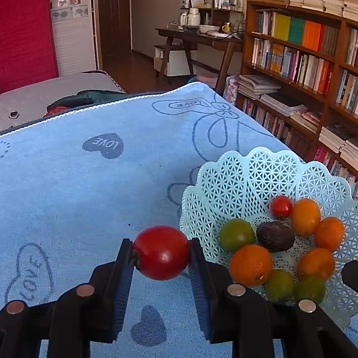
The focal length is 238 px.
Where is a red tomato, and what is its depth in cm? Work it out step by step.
Position in the image: (162, 252)
Opposite edges: (136, 255), (189, 250)
Size in pixels = √((189 - 136)² + (255 - 250)²) = 53 px
Physical size ≈ 2.6 cm
Distance = focal length · physical size / size in pixels = 238 · 2.6 / 53 = 11.7 cm
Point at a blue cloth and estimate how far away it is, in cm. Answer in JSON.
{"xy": [28, 200], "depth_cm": 27.6}
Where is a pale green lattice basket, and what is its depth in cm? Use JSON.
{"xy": [255, 177], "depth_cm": 27.0}
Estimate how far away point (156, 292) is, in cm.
20.2
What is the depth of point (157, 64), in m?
2.85
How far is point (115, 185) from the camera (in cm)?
30.0
